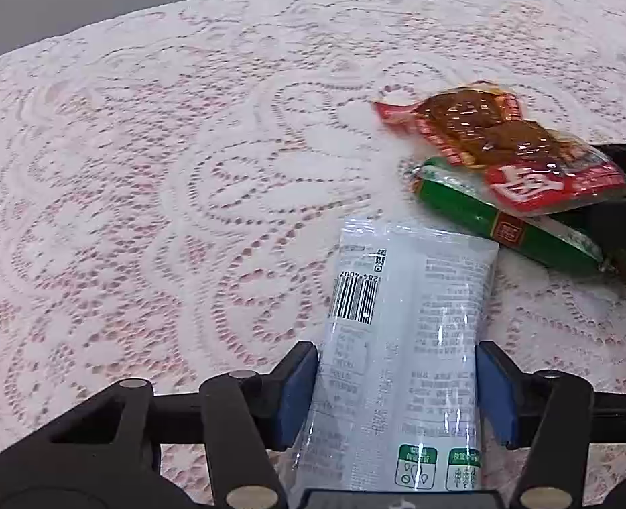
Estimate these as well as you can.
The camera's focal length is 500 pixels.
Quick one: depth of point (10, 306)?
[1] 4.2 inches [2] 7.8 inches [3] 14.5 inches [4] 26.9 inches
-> [2]
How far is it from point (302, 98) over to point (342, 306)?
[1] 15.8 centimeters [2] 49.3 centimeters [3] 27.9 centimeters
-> [1]
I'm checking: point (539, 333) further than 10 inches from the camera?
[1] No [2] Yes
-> [1]
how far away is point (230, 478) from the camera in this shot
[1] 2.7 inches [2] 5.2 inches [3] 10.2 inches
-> [1]
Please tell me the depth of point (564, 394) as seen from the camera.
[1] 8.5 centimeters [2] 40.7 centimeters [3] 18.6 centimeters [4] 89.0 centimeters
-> [1]
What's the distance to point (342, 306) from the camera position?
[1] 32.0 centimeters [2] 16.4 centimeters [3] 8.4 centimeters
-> [2]
